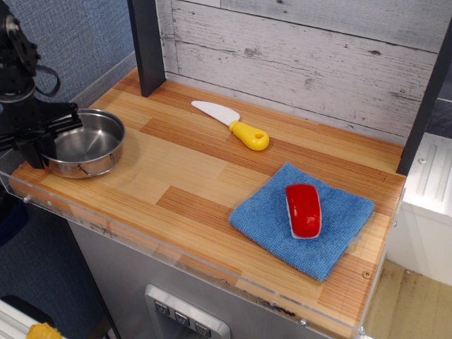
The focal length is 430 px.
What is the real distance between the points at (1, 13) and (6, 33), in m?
0.01
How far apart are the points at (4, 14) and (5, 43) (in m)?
0.02
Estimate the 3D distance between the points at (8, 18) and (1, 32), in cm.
2.1
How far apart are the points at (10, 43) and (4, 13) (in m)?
0.02
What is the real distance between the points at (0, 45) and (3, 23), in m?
0.02
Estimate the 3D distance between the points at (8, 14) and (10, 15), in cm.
0.6
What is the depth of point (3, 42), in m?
0.34
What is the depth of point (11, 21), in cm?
35.4
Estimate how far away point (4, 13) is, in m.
0.34
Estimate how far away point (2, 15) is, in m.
0.34
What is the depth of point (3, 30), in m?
0.34
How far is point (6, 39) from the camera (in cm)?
34.3
